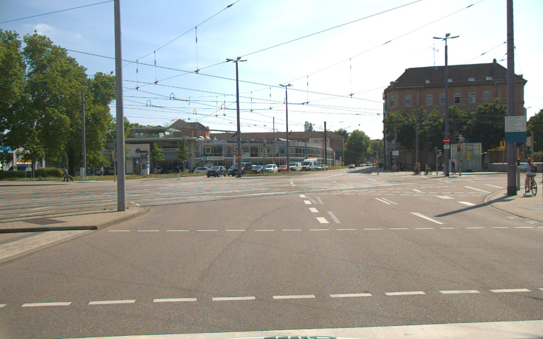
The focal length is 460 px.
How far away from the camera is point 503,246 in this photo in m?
8.92

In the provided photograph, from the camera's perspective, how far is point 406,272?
21.9 ft

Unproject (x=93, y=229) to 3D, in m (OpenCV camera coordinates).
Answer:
(-4.31, 1.42, 10.77)

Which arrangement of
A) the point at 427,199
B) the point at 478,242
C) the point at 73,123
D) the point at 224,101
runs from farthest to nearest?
the point at 73,123 → the point at 224,101 → the point at 427,199 → the point at 478,242

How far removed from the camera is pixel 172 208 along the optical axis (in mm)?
16618

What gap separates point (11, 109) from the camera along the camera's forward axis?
5842 centimetres

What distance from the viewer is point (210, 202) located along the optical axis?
1894 cm

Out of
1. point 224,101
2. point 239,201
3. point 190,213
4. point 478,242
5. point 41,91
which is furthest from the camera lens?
point 41,91

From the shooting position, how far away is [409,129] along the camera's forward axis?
79226 millimetres

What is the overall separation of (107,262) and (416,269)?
15.8ft

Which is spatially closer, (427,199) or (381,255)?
(381,255)

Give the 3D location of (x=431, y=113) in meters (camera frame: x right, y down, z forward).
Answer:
(27.00, -8.81, 79.42)

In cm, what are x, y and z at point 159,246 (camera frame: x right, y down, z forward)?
(-224, 147, 881)

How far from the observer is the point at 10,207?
17810mm

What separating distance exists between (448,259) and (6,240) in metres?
8.74

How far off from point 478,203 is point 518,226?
7.11 m

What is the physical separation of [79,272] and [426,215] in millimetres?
11127

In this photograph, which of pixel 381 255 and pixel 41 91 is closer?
pixel 381 255

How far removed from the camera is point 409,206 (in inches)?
695

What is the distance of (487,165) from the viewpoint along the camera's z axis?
70.9 m

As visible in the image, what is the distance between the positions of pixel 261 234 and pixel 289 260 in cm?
301

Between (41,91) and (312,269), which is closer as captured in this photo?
(312,269)

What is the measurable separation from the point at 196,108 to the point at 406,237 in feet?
78.2
